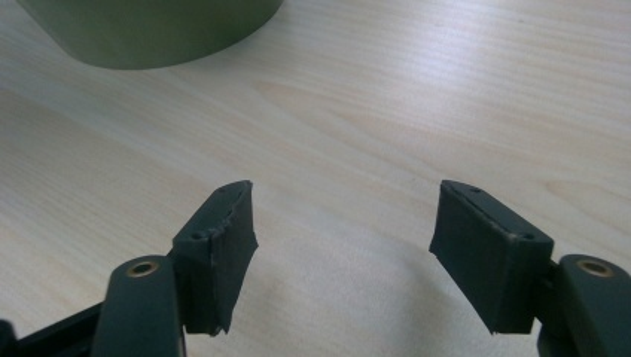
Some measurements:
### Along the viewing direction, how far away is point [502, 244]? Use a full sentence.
In this image, the depth of point [502, 244] is roughly 6.8 cm.

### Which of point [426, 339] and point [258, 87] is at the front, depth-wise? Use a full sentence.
Looking at point [426, 339] and point [258, 87], what sits nearer the lens is point [426, 339].

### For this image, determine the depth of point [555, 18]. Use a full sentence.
In camera coordinates, point [555, 18] has a depth of 19.8 cm.

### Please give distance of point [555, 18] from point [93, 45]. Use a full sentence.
Taking depth into account, point [555, 18] and point [93, 45] are 27.4 cm apart.

